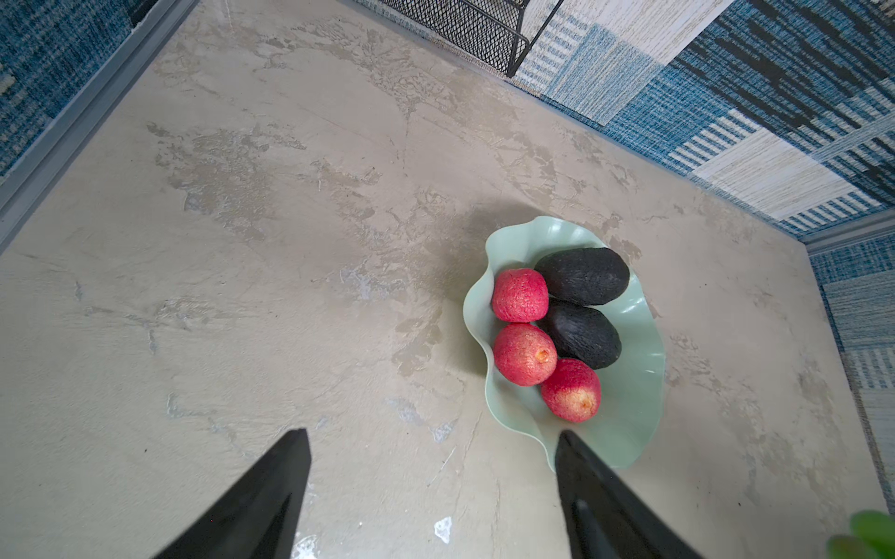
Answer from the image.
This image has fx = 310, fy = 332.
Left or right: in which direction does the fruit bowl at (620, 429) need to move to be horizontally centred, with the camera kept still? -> Left
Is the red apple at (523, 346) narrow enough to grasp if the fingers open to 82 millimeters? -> Yes
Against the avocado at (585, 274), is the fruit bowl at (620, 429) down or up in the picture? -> Down
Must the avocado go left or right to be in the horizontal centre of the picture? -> Left
